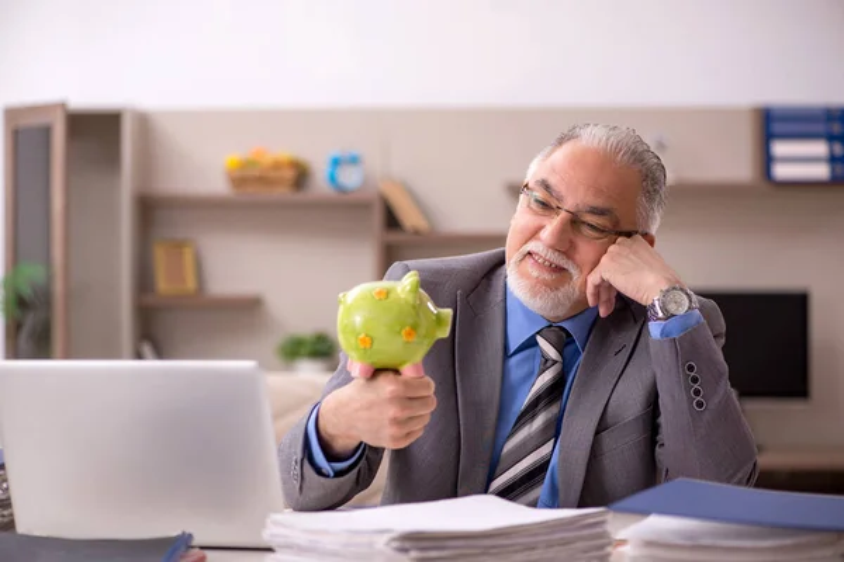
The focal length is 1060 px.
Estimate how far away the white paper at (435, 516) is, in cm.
103.6
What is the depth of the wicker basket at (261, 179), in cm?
508.2
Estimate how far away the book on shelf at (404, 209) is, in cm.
507.4
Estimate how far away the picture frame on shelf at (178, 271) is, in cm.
519.9
